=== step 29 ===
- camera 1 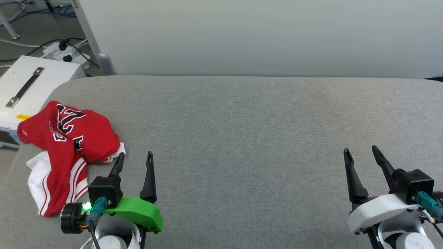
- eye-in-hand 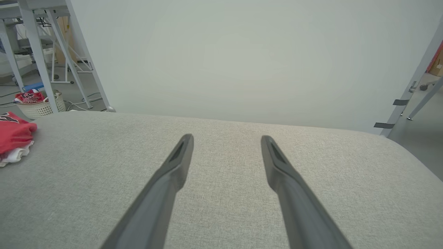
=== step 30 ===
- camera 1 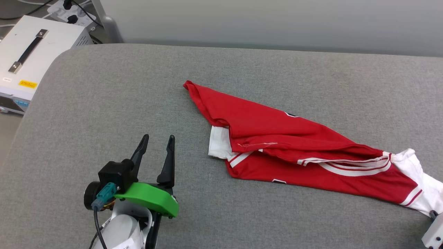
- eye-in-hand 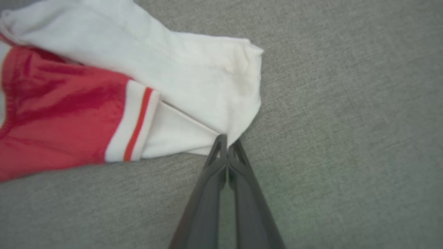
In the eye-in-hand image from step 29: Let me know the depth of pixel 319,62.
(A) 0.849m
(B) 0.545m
(B)

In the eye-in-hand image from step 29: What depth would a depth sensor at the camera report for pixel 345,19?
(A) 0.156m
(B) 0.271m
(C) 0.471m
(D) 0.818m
(C)

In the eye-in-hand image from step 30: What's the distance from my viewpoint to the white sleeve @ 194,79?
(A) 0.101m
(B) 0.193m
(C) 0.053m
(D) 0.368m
(A)

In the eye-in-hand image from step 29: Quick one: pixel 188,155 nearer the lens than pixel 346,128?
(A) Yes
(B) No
(A)

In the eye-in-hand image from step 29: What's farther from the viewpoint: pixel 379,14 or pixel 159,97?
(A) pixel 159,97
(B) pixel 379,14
(A)

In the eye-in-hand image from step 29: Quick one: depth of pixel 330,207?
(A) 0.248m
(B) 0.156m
(A)

